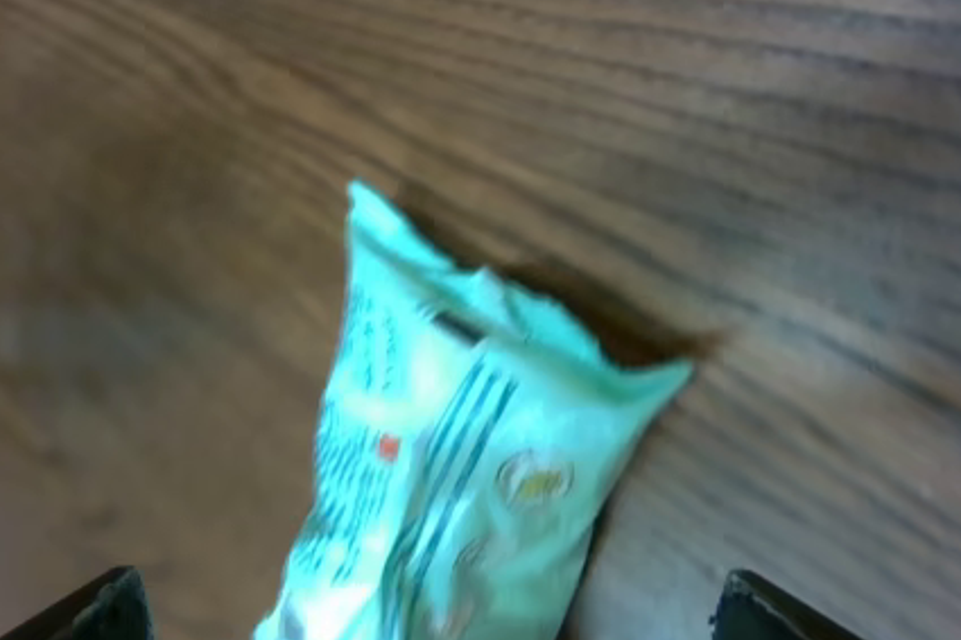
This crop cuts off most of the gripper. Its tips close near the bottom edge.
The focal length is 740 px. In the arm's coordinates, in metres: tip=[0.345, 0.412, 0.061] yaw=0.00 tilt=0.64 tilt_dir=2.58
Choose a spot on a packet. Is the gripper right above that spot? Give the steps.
Packet: at (446, 537)
Spot straight below the gripper: (578, 497)
Error right in the image ≈ -0.022 m
Error up in the image ≈ -0.008 m
Image right, in the arm's axes = (cos(yaw), sin(yaw)) = (cos(0.00), sin(0.00)) = (1.000, 0.000)
Image up, in the arm's axes = (-sin(yaw), cos(yaw)) = (0.000, 1.000)
Move = error right × image right + error up × image up = -0.022 × (1.000, 0.000) + (-0.008) × (0.000, 1.000) = (-0.022, -0.008) m
New position = tip + move = (0.345, 0.412) + (-0.022, -0.008) = (0.323, 0.404) m
Length of the move = √((-0.022)² + (-0.008)²) = 0.023 m
Lined up (within 0.02 m)? 0.023 ≥ 0.02, so no
